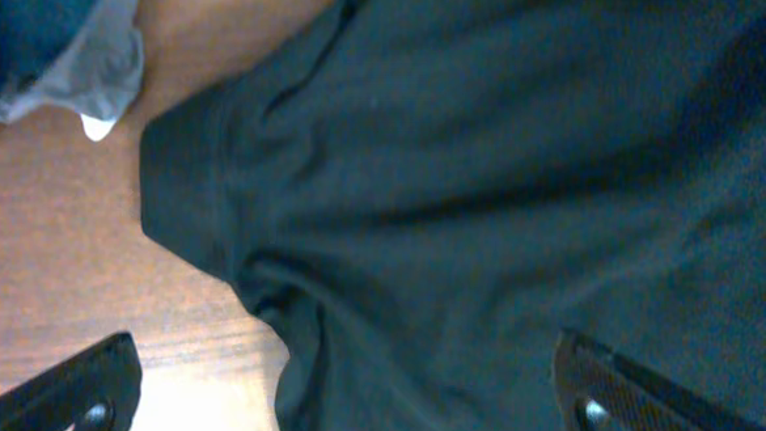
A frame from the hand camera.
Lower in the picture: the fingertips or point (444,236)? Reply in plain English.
In the picture, the fingertips appear lower than point (444,236).
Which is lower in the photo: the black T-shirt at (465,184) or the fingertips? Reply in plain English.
The fingertips are lower in the photo.
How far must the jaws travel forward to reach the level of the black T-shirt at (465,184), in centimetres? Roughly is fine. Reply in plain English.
It's 16 cm.
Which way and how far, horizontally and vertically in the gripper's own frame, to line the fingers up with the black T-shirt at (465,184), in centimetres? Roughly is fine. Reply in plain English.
Go 7 cm right and 3 cm down.
